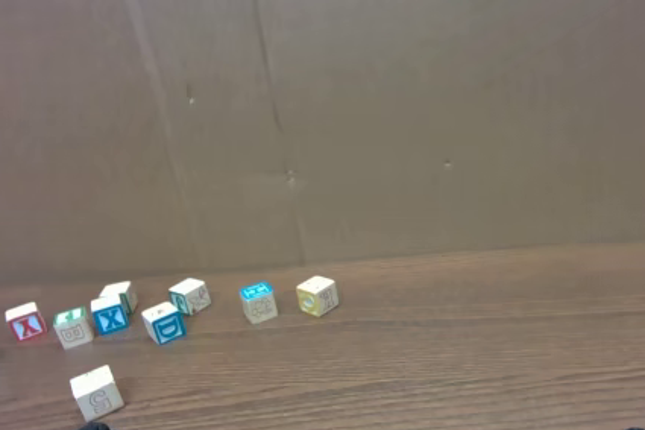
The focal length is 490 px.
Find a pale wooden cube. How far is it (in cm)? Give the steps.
Position in the image: (96, 392)
Edge pixels: (87, 372), (104, 414)
Apparent span = sqrt((104 - 87)^2 + (414 - 372)^2) = 45 px
Real span ≈ 3.8 cm
Distance from the camera = focal length * real span / apparent span = 490 * 3.8 / 45 = 41.4 cm
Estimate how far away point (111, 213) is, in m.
0.661
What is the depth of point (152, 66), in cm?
56.6
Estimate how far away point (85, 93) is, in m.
0.592
